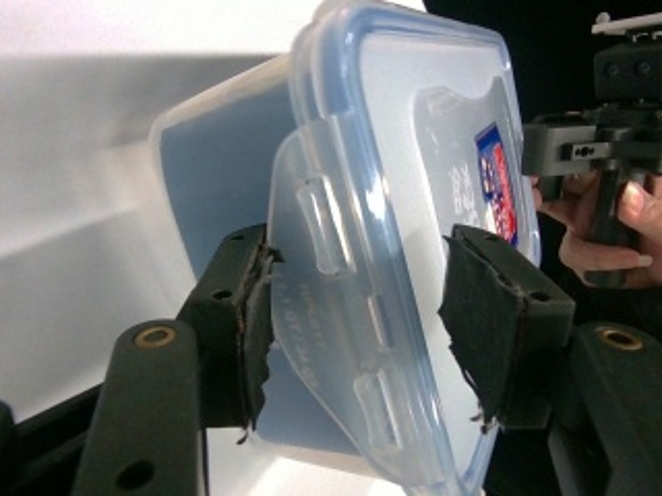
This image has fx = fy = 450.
[request] depth from camera for the spot at (149, 418)
A rough figure will do.
[reply] Depth: 5 centimeters.
[request] Is it the spot at (619, 275) or the spot at (400, 466) that's closer to the camera?
[reply] The closer one is the spot at (400, 466).
[request] What is the depth value of the spot at (340, 27)? A rough figure will do.
[reply] 8 centimeters, roughly.
[request] distance from camera to the spot at (286, 162)? A rough figure will do.
[reply] Approximately 8 centimeters.
[request] I'd like the distance from the camera to the spot at (195, 329). A rough figure will do.
[reply] Approximately 7 centimeters.
[request] i need the depth for the spot at (646, 197)
A rough figure will do.
[reply] Depth: 26 centimeters.
[request] How far off is the spot at (619, 275) from the spot at (646, 197)? A rough figure will do.
[reply] roughly 6 centimeters
